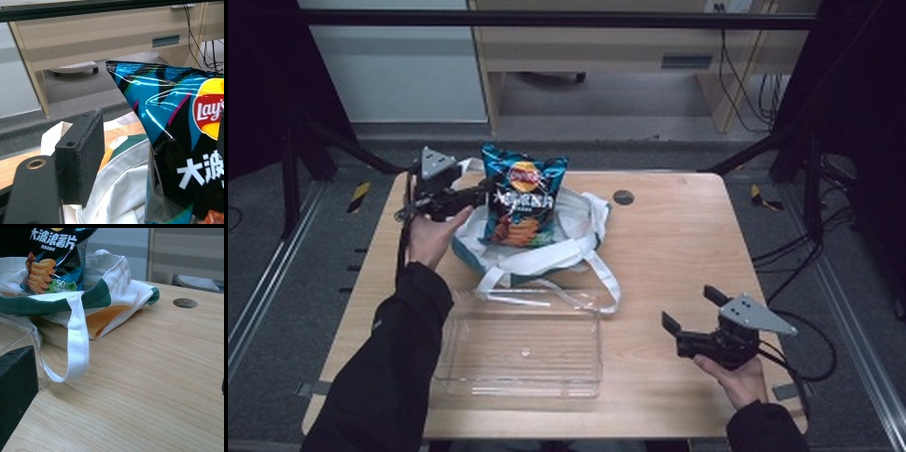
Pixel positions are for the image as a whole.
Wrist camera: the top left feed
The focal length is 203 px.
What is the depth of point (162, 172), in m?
0.15
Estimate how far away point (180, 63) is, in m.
1.78
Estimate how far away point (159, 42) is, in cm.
139.0
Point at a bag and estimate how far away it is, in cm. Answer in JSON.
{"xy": [194, 140], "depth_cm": 15.9}
